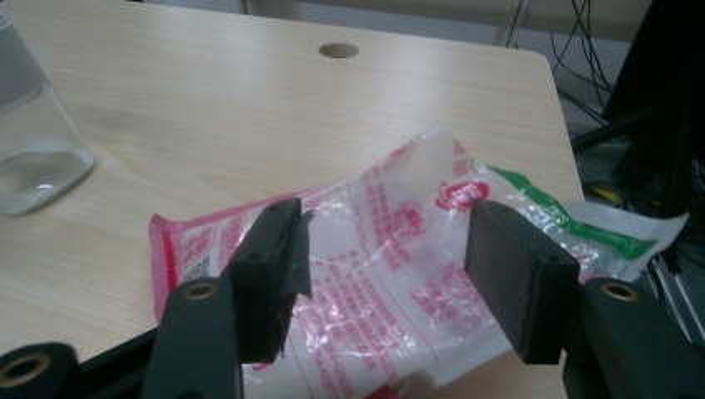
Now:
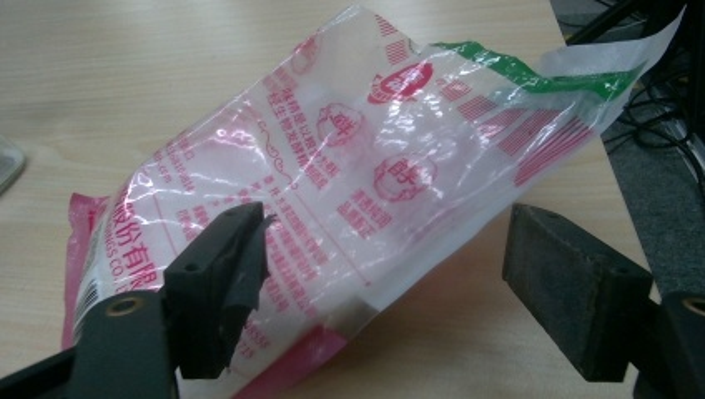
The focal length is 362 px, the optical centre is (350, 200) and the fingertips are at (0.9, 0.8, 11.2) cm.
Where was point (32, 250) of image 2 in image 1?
[96, 253]
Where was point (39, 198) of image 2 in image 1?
[104, 204]
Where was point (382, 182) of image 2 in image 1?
[451, 281]
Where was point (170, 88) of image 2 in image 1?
[232, 128]
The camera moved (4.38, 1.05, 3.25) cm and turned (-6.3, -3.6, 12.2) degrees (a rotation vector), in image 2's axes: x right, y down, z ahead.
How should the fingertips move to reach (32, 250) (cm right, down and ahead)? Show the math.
Same point in image 1: (96, 253)
Lens distortion: small
Without the rotation = (96, 253) rotated by (6.3, 3.6, -12.2) degrees = (144, 259)
Shift in x = 144 - 32 = 112 px
Pixels from centre = 144 - 350 = -206 px
Depth = (focal length * move right - pixels from centre * move ahead) / shift = (362 * 4.38 - (-206) * 3.25) / 112 = (1585.56 - (-669.5)) / 112 = 2255.06 / 112 = 20.1 cm
Right of the camera: about -17.9 cm
Down from the camera: about 2.8 cm
Offset = (right, down, depth) - fingertips = (-17.9, 2.8, 20.1) - (0.9, 0.8, 11.2) = (-18.8, 2.0, 8.9) cm
Between the fingers? no
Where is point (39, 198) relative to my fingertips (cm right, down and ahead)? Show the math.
Same point in image 1: (104, 204)
Lens distortion: small
Without the rotation = (104, 204) rotated by (6.3, 3.6, -12.2) degrees = (138, 213)
Shift in x = 138 - 39 = 99 px
Pixels from centre = 138 - 350 = -212 px
Depth = (focal length * move right - pixels from centre * move ahead) / shift = (362 * 4.38 - (-212) * 3.25) / 99 = (1585.56 - (-689)) / 99 = 2274.56 / 99 = 23.0 cm
Right of the camera: about -20.0 cm
Down from the camera: about -0.1 cm
Offset = (right, down, depth) - fingertips = (-20.0, -0.1, 23.0) - (0.9, 0.8, 11.2) = (-20.9, -0.9, 11.8) cm
Between the fingers? no
